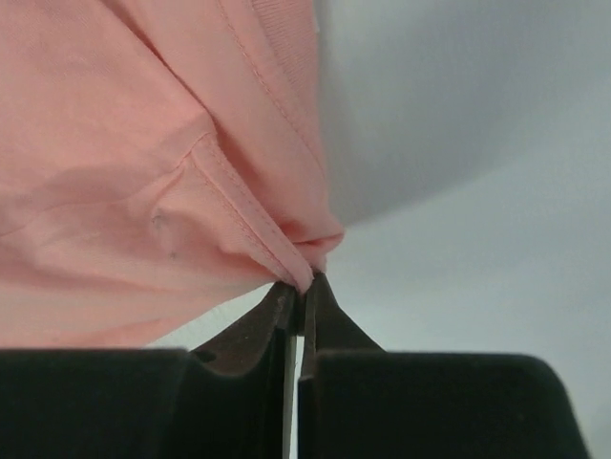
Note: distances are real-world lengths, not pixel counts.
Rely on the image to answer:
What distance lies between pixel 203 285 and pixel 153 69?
82mm

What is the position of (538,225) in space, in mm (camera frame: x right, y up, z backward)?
(101, 2, -175)

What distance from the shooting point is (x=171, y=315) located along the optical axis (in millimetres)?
177

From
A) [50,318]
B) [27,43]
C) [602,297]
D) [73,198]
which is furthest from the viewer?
[602,297]

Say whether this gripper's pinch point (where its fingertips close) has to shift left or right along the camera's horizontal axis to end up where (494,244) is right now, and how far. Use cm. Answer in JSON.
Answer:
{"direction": "right", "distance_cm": 8.3}

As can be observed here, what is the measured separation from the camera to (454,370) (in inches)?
1.27

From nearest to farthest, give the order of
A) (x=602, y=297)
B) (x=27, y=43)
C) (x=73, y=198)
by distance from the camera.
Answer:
(x=27, y=43)
(x=73, y=198)
(x=602, y=297)

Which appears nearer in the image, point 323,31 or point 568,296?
point 323,31

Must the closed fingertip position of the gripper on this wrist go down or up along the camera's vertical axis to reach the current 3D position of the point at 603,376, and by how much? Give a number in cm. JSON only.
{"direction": "down", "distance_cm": 6.2}

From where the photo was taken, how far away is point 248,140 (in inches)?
5.77

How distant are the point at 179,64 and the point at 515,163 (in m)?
0.13

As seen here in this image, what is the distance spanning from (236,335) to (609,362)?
225mm

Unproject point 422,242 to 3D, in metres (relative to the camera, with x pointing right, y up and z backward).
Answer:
(0.050, -0.005, -0.174)

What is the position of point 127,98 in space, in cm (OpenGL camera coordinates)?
(-6.0, 4.4, -14.0)

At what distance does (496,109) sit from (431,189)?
3.8cm

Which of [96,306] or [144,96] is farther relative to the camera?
[96,306]

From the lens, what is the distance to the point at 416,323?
0.633 feet

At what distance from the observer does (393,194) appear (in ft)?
0.54

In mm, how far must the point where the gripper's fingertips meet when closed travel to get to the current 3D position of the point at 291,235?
22

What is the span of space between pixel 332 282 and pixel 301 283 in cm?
5.3

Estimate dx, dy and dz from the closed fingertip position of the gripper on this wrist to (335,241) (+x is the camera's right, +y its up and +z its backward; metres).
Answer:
(0.013, 0.013, -0.018)

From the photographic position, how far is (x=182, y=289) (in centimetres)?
16.9

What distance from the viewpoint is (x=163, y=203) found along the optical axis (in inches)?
6.08

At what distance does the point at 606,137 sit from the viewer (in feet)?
0.53

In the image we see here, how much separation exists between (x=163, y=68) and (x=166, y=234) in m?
0.06

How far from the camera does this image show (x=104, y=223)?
0.16 meters

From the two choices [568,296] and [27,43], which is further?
[568,296]
